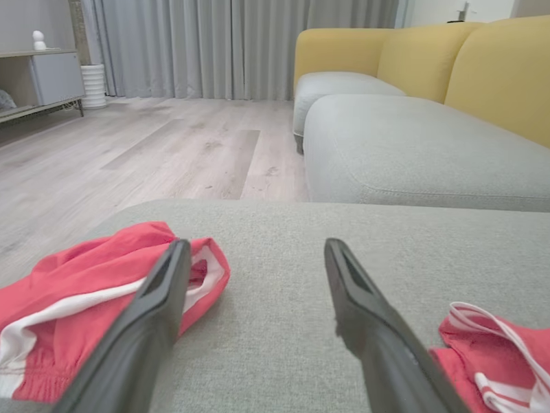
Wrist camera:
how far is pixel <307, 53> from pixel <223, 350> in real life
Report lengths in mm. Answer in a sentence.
The straight-line distance between pixel <223, 350> and pixel <307, 53> is 2975 mm.
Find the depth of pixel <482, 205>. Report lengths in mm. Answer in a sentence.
From the look of it, pixel <482, 205> is 606 mm from the camera.
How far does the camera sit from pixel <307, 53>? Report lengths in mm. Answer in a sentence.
The distance from the camera to pixel <307, 53> is 2852 mm.
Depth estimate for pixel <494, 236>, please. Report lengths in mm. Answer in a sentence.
Measured from the camera, pixel <494, 236> is 367 mm away.
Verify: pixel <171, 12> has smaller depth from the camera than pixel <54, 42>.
no
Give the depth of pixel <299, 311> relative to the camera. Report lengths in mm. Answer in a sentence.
The estimated depth of pixel <299, 311> from the camera is 256 mm.
